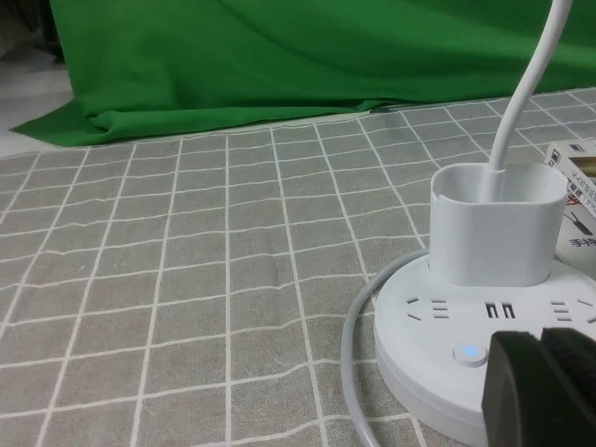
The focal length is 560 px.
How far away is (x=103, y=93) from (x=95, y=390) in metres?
0.399

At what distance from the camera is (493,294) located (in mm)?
308

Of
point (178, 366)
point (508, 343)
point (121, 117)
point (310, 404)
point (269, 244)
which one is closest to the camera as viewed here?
point (508, 343)

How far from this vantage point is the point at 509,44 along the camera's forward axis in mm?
602

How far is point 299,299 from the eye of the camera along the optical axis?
35.9 cm

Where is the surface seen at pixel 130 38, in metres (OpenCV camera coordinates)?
(-0.173, -0.192, 0.595)

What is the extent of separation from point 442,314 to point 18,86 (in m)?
0.710

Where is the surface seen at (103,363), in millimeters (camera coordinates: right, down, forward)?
(-112, 81, 329)

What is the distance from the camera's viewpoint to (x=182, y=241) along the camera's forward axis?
1.410 ft

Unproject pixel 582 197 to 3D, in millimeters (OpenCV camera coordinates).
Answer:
(201, -19, 389)

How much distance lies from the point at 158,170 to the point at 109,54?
15.9cm

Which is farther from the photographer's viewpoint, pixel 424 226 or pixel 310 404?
pixel 424 226

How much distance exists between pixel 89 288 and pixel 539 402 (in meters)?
0.353

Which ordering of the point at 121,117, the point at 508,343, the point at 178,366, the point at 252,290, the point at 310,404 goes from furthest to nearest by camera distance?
the point at 121,117, the point at 252,290, the point at 178,366, the point at 310,404, the point at 508,343

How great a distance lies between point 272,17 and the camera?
1.922 feet

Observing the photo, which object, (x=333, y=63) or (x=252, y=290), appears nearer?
(x=252, y=290)

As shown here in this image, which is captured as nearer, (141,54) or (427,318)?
(427,318)

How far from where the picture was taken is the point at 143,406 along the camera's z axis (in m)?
0.299

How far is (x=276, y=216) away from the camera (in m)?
0.450

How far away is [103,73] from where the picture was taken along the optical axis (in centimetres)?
61.4

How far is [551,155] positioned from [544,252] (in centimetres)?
16.0

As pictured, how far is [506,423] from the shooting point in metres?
0.100

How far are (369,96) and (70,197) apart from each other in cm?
32.7
